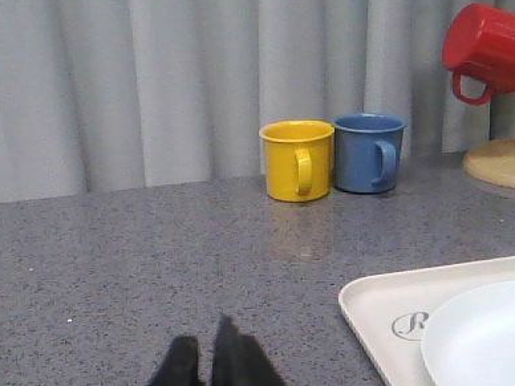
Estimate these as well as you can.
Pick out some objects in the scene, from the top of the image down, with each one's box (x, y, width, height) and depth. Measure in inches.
- blue mug: [333, 113, 73, 81], 25.6 in
- yellow mug: [259, 119, 75, 83], 25.3 in

